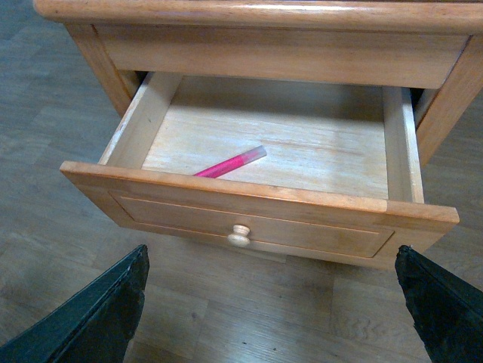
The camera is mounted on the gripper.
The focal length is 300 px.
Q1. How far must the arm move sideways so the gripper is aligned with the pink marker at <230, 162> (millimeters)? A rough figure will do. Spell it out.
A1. Left twenty-four millimetres

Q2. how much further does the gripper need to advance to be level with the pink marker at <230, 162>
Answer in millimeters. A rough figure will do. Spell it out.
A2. Two hundred ninety-three millimetres

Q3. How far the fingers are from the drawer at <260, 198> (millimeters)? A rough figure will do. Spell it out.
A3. One hundred sixty-seven millimetres

